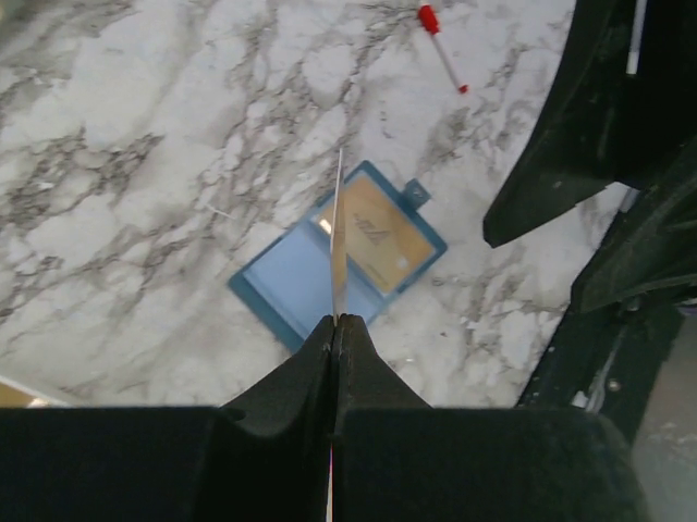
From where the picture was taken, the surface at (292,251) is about 0.38 m away.
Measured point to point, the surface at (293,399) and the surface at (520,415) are 0.05 m apart.
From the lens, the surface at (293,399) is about 0.08 m away.
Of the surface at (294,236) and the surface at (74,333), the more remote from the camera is the surface at (294,236).
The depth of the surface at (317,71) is 0.45 m.
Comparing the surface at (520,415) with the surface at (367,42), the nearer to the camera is the surface at (520,415).
